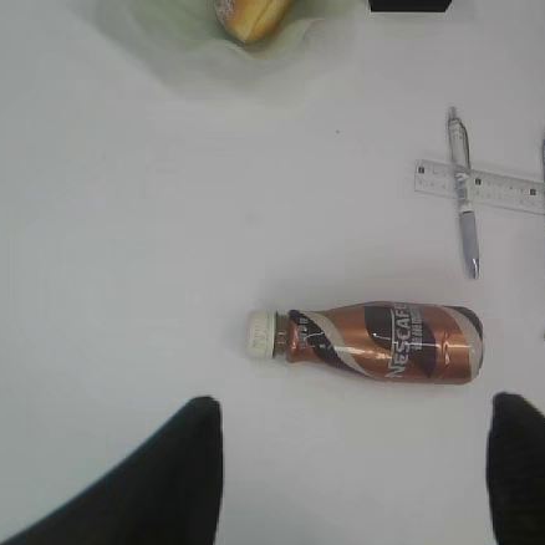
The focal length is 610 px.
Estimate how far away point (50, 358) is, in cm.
41.4
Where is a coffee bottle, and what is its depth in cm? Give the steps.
Location: (383, 342)
Opposite edges: (248, 334), (483, 346)
Span in the image = sqrt((483 - 248)^2 + (346 - 334)^2) = 235 px
Physical span ≈ 16.2 cm
Depth = focal length * physical span / span in the image = 610 * 16.2 / 235 = 42.1 cm
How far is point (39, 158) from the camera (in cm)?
44.1
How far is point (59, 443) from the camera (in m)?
0.404
